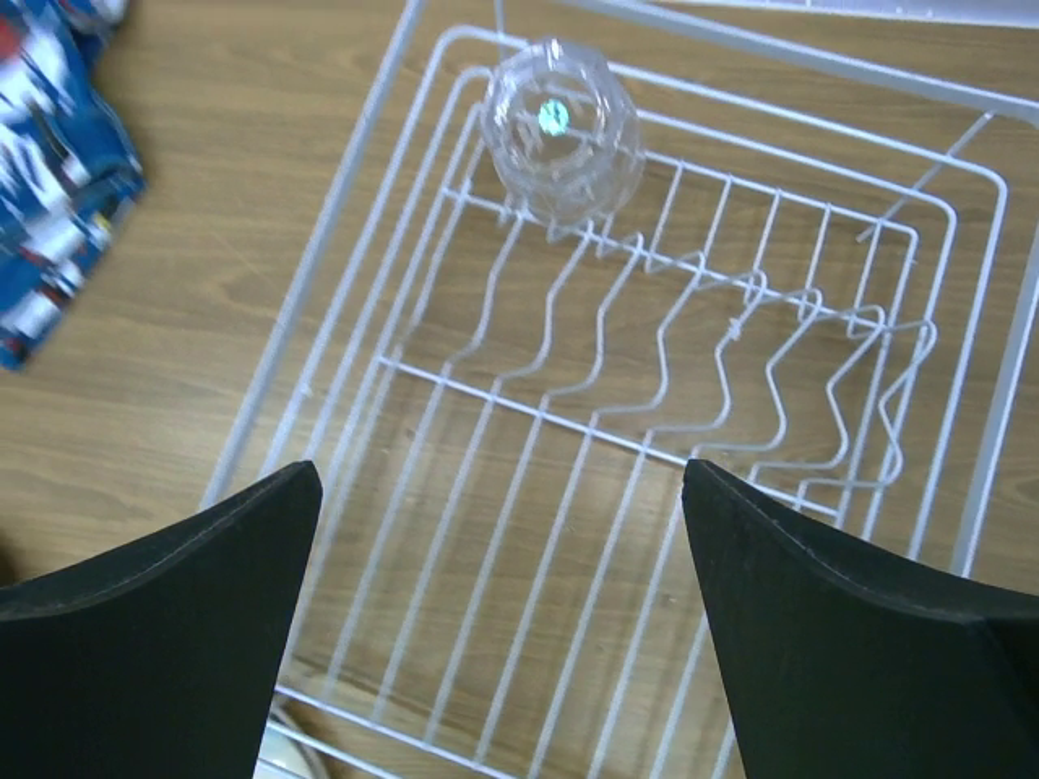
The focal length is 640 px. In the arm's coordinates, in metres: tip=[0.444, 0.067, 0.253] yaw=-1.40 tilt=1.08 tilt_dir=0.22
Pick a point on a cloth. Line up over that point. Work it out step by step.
Cloth: pixel (70, 166)
Spot straight below the gripper: (547, 506)
Gap right in the picture ≈ -0.297 m
Gap up in the picture ≈ 0.215 m
Picture right, in the arm's axes = (cos(yaw), sin(yaw)) = (cos(-1.40), sin(-1.40)) = (0.170, -0.985)
Picture up, in the arm's axes = (-sin(yaw), cos(yaw)) = (0.985, 0.170)
Move = gap right × picture right + gap up × picture up = -0.297 × (0.170, -0.985) + 0.215 × (0.985, 0.170) = (0.161, 0.329) m
Target = tip + move = (0.444, 0.067) + (0.161, 0.329) = (0.605, 0.396) m
Length of the move = √(0.161² + 0.329²) = 0.366 m
Already lined up (within 0.02 m)? 0.366 ≥ 0.02, so no
